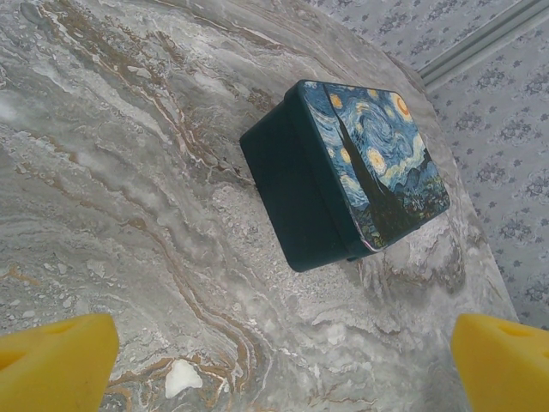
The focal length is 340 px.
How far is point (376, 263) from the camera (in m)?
0.342
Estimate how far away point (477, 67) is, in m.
0.676
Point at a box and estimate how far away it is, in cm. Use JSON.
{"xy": [343, 172], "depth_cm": 22.4}
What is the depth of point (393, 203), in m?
0.253
